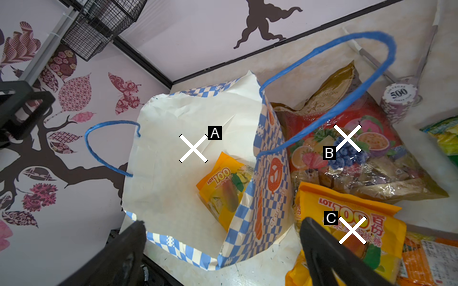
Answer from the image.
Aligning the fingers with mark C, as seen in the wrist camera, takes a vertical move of 4.4 inches down.
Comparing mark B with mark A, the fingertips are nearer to mark B.
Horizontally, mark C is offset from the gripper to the right.
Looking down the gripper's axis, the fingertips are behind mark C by 2.8 inches.
